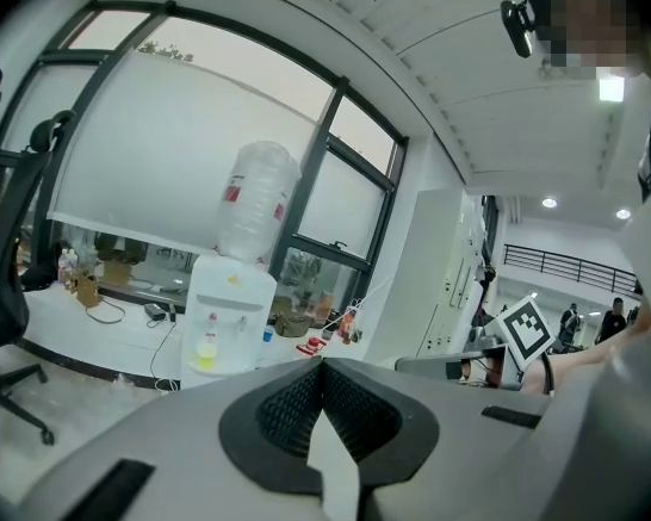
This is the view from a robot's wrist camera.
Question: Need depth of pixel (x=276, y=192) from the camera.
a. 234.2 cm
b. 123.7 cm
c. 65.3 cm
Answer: c

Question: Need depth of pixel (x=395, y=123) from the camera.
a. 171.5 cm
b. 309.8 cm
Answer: a

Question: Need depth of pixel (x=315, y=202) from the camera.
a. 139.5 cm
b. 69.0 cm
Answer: a

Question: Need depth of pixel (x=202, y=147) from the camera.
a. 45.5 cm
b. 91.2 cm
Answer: b

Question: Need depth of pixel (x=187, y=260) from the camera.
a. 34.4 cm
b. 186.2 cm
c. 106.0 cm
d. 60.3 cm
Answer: c

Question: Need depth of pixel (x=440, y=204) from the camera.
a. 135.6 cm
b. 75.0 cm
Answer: a

